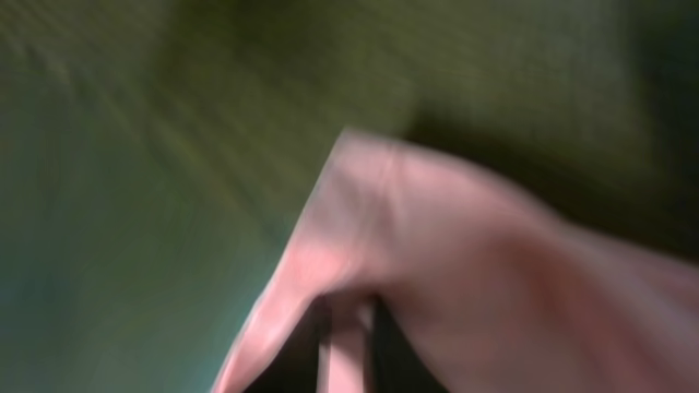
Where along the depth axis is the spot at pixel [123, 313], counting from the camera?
~0.188 m.

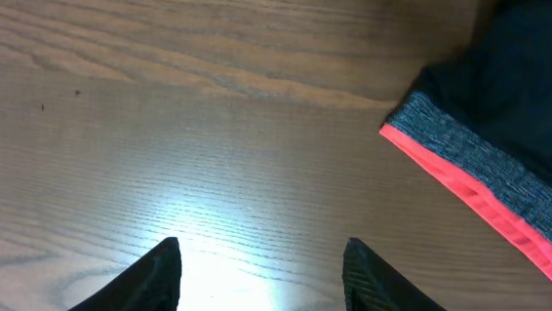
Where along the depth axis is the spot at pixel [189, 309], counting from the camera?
~0.310 m.

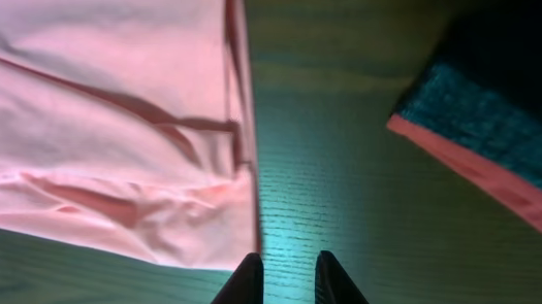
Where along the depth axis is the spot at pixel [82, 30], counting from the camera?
~0.229 m.

